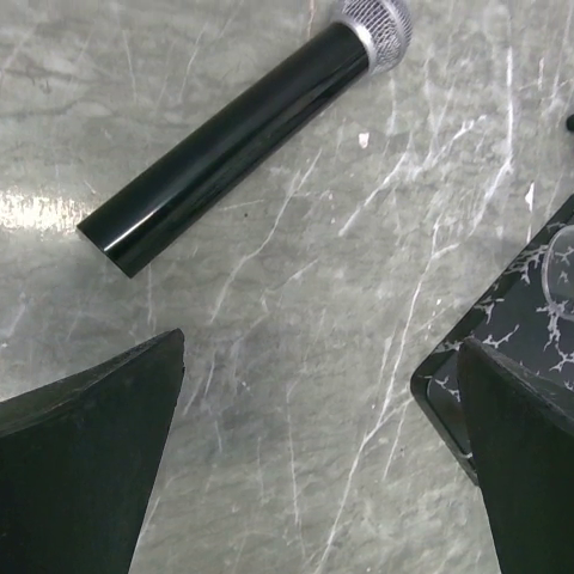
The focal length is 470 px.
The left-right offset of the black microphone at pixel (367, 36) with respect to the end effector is 0.02 m to the right.
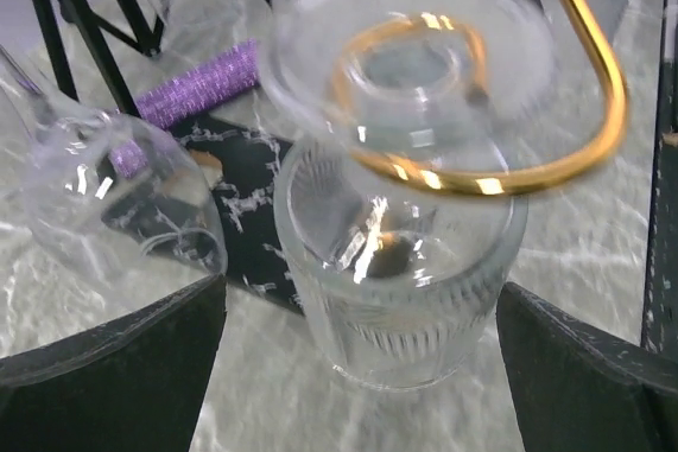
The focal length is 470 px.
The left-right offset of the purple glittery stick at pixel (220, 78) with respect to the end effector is 0.15 m to the left.
